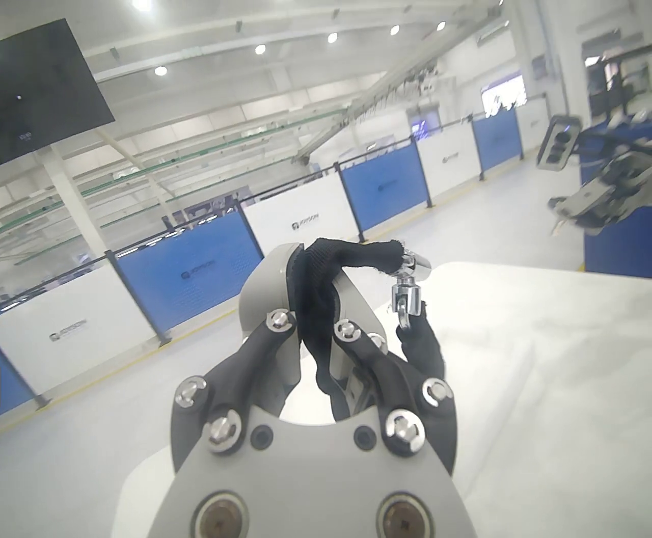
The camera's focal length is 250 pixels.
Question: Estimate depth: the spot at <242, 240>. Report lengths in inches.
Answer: Approx. 118.4 in

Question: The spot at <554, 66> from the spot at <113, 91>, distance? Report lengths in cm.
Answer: Approx. 732.4 cm

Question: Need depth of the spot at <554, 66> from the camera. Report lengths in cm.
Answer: Approx. 362.0 cm

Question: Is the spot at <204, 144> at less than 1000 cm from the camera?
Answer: Yep

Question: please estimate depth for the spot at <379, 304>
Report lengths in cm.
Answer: Approx. 194.1 cm

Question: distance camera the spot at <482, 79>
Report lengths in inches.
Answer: Approx. 177.7 in

